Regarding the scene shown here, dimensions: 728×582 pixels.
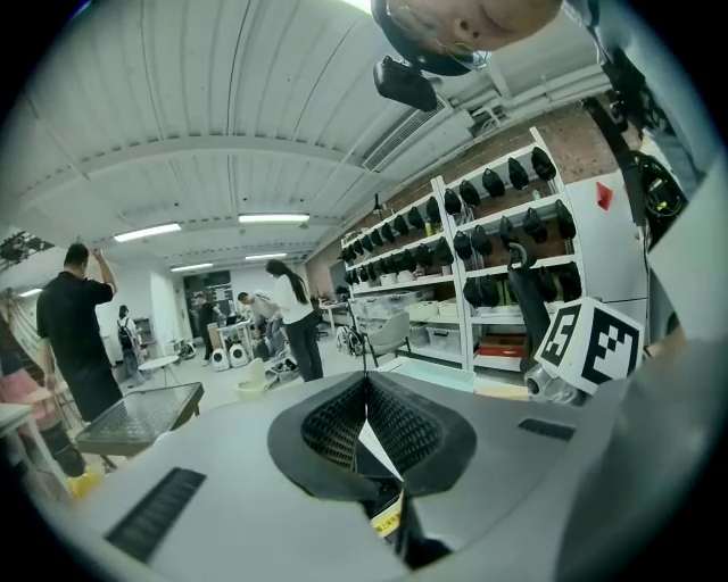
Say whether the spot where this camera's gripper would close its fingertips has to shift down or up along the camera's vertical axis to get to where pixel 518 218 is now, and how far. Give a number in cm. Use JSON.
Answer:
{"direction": "up", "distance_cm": 62.0}

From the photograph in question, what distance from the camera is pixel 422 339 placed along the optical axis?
204.5 cm

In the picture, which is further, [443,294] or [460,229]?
[443,294]

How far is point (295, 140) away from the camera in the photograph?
5.280 feet

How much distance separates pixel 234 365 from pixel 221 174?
3214 millimetres

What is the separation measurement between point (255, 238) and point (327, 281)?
2297 mm

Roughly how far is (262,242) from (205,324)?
2624mm

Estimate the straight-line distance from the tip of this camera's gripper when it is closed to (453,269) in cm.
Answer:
166.2

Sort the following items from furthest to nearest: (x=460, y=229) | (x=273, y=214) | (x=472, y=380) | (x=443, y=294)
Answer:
(x=273, y=214) > (x=443, y=294) > (x=460, y=229) > (x=472, y=380)

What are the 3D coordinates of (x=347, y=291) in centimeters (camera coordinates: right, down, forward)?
(-37.8, 8.5, 402.3)

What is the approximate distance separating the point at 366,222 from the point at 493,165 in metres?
2.692

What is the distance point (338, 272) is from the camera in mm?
4032

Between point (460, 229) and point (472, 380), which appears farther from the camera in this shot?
point (460, 229)

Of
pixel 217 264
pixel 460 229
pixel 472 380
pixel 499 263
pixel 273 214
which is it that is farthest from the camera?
pixel 217 264

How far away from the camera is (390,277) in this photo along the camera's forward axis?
2.320m

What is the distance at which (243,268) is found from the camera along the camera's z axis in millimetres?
4686

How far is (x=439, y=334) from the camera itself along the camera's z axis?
5.928ft

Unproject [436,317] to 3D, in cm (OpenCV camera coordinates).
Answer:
(79.7, 32.8, 179.2)

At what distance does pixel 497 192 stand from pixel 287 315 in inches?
88.40

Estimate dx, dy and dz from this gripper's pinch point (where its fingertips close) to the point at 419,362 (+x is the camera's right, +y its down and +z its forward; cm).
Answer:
(15.8, 16.9, 36.8)

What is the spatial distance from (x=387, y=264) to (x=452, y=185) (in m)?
1.220

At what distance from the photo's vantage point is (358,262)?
3.120 m

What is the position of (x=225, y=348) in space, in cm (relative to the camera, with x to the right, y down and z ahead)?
(-276.8, 122.0, 281.4)

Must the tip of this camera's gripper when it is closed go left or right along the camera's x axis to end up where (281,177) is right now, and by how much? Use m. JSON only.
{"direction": "left", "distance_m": 1.273}

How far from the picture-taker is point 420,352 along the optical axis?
201.3cm

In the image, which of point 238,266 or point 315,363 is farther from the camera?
point 238,266

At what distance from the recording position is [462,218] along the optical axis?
1804mm
